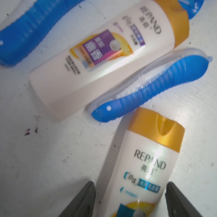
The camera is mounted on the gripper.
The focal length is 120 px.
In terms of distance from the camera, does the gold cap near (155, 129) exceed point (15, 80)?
No
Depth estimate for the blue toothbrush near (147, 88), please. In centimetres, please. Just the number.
8.8
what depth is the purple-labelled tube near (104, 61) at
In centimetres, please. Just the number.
8.1
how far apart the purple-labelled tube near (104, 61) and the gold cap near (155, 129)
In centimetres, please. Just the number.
5.3
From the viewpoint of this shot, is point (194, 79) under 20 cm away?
Yes
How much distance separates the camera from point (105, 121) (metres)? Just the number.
0.094
